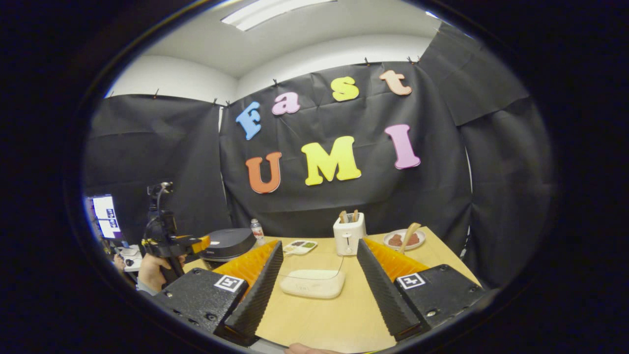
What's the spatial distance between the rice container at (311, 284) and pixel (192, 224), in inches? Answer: Straight line: 40.7 in.
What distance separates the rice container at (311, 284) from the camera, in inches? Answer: Somewhere near 14.1 in.
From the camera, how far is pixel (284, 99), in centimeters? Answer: I'd estimate 109.1 cm.
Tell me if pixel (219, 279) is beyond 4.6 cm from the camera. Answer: Yes
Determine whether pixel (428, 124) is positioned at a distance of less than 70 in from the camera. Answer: Yes
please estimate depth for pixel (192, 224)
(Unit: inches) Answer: Roughly 34.7 in from the viewpoint.
